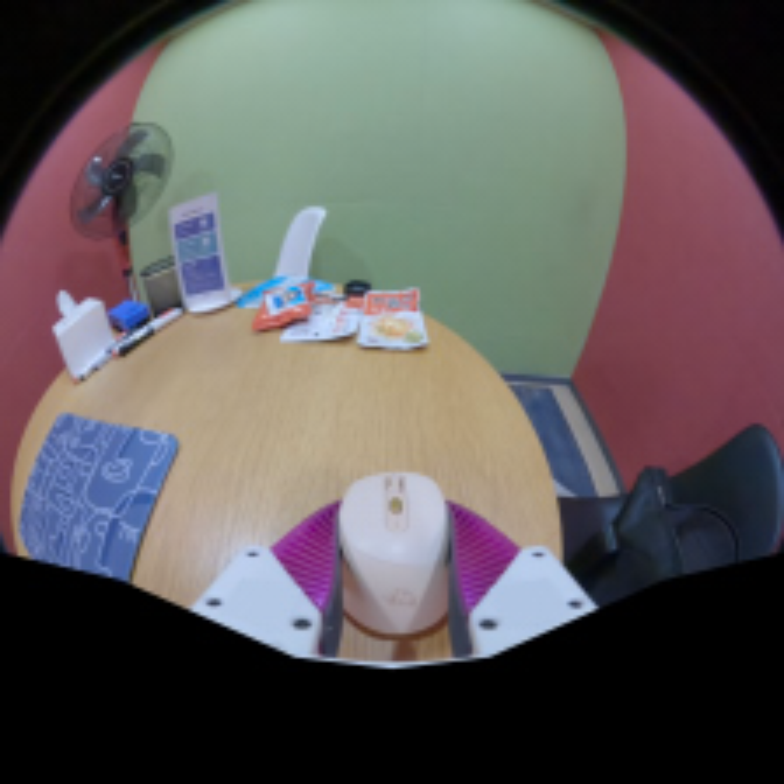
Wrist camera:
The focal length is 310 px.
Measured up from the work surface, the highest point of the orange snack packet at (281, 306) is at 3.6 centimetres.
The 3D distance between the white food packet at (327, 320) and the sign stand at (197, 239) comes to 26.9 centimetres.
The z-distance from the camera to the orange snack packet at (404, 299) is 44.1 centimetres.
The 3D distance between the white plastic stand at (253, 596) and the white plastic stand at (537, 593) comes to 8.2 centimetres.
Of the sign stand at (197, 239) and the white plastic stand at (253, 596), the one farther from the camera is the sign stand.
